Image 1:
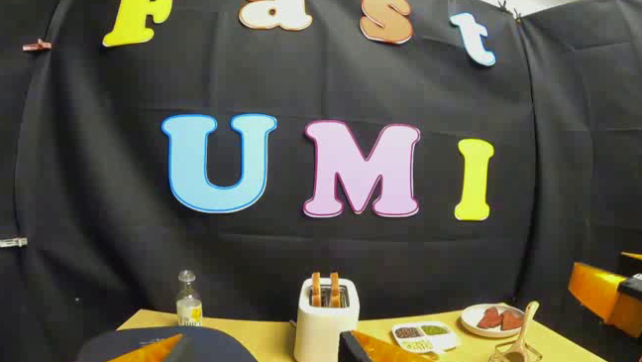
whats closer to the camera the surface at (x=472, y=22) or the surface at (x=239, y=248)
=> The surface at (x=239, y=248) is in front.
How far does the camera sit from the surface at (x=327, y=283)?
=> Somewhere near 68.8cm.
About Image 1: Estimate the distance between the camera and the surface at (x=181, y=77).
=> Around 85.8cm.
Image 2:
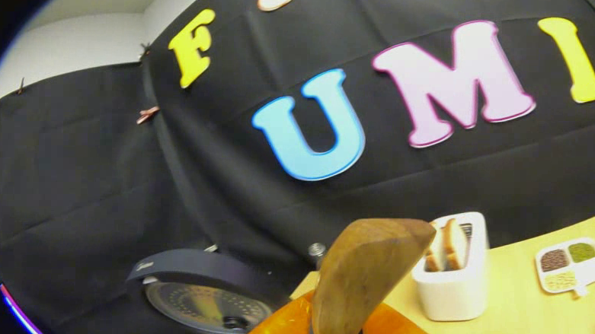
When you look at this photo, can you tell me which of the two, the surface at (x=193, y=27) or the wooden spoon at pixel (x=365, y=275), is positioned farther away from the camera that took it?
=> The surface at (x=193, y=27).
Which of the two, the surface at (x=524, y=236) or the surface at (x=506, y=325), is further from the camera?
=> I think the surface at (x=524, y=236).
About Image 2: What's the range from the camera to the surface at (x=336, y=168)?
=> The surface at (x=336, y=168) sits about 69.3cm away.
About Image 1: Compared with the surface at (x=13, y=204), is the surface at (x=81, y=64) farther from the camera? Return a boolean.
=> True
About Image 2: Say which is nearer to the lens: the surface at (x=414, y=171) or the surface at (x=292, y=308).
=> The surface at (x=292, y=308) sits closer.
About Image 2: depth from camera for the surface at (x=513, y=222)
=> Maybe 47.2cm.
